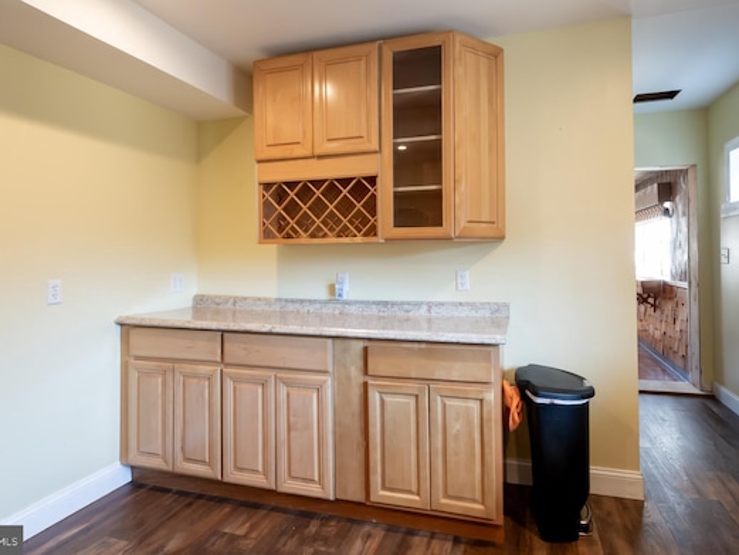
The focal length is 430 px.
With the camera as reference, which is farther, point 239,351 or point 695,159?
point 695,159

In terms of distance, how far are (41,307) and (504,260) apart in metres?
2.29

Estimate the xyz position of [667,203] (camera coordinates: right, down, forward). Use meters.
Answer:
(3.28, -0.81, 4.57)

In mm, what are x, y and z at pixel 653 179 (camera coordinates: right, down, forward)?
(3279, -1131, 4807)

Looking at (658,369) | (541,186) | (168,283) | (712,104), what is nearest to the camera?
(541,186)

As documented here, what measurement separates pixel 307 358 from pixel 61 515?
140 centimetres

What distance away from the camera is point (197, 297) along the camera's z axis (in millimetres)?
2930

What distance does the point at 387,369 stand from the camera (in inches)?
75.1

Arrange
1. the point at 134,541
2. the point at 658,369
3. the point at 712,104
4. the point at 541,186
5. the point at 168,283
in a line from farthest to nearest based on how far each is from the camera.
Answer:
the point at 658,369, the point at 712,104, the point at 168,283, the point at 541,186, the point at 134,541

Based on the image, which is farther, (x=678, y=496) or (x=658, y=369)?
(x=658, y=369)

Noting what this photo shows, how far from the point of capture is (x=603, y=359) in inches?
86.0

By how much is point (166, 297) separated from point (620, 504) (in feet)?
9.12

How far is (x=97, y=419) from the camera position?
2313 mm

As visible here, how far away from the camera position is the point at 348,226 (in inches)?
92.3

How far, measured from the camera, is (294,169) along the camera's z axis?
2379 millimetres

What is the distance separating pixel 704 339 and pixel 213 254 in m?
4.07

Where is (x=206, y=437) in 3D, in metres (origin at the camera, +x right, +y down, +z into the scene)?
(-0.83, 0.82, 2.21)

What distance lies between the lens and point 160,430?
2314 mm

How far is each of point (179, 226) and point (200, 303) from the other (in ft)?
1.71

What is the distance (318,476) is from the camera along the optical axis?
6.63 feet

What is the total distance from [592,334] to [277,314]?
5.82 feet

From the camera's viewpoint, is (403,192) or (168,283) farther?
(168,283)

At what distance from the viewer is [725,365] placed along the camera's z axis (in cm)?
336
